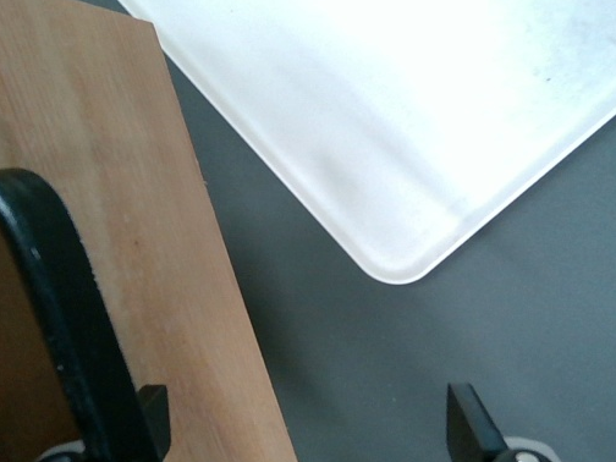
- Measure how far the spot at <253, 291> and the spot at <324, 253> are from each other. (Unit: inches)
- ~3.1 in.
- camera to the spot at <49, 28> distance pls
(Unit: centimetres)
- ~17.5 cm.
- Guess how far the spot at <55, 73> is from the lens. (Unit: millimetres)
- ~172 mm.
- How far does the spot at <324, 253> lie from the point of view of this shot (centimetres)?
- ~37.7 cm.
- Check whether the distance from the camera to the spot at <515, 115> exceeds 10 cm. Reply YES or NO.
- YES.
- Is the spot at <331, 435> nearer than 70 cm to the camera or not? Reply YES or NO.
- YES.
